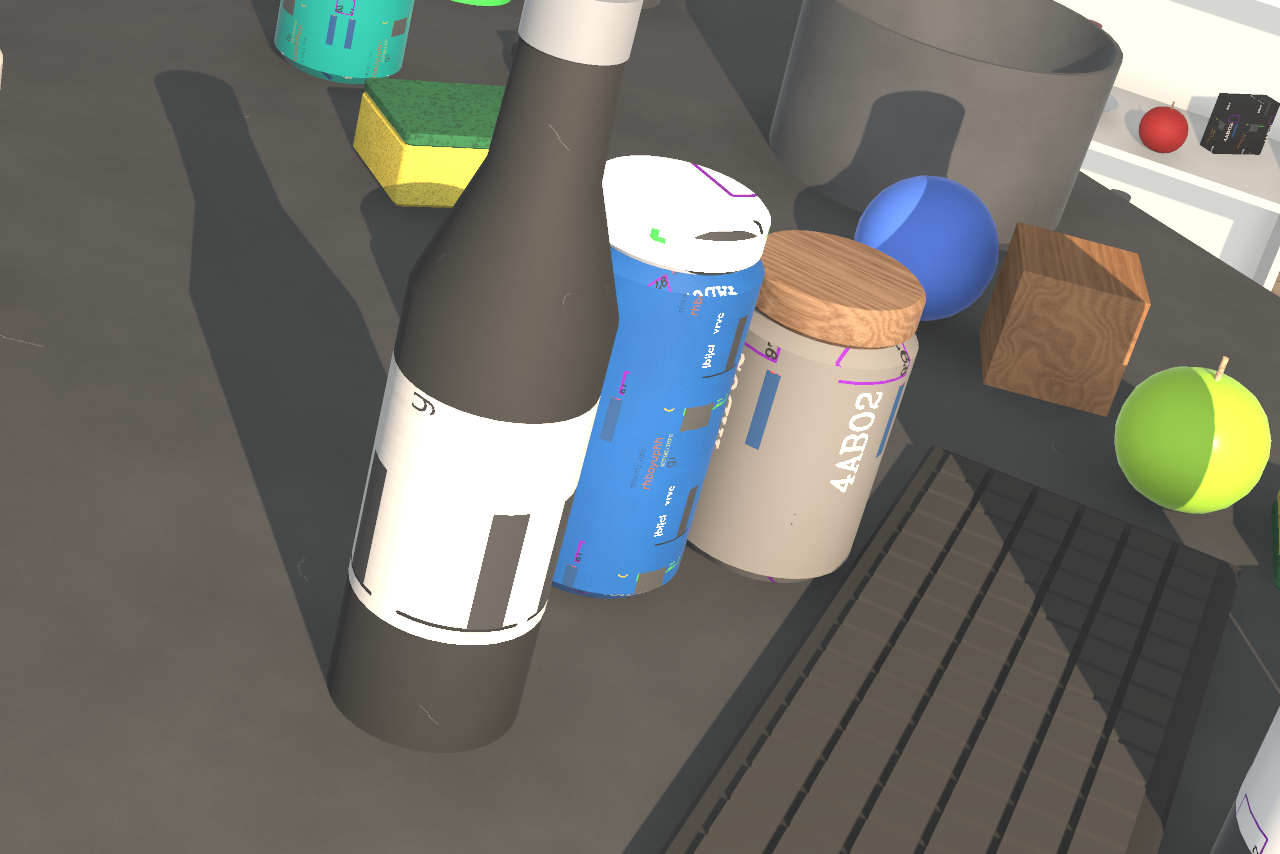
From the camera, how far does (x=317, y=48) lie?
3.514 feet

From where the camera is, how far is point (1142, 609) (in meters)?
0.776

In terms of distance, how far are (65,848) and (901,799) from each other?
0.243 m

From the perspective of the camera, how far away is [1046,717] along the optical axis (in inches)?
27.72

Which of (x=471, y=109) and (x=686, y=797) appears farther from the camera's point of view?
(x=471, y=109)

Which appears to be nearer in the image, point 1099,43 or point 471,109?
point 471,109

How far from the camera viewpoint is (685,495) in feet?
2.345

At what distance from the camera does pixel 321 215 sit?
942 mm

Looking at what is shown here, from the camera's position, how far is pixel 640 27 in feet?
4.193

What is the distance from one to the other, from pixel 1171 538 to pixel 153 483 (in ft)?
1.337

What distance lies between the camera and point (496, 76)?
114.7 centimetres

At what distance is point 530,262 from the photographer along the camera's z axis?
566mm

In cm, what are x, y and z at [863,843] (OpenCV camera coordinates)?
(6.5, 12.1, 61.8)

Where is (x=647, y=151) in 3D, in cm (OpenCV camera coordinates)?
(0.4, -14.2, 110.3)

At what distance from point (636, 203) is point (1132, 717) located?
23.9 cm

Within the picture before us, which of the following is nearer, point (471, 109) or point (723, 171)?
point (471, 109)

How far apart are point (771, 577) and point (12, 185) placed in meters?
0.374
